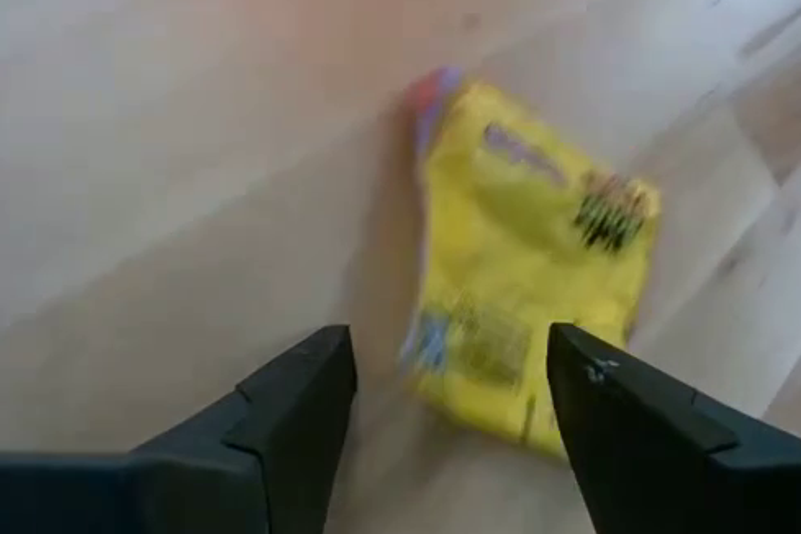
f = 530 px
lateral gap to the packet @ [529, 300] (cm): right: 2
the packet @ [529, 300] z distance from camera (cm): 12
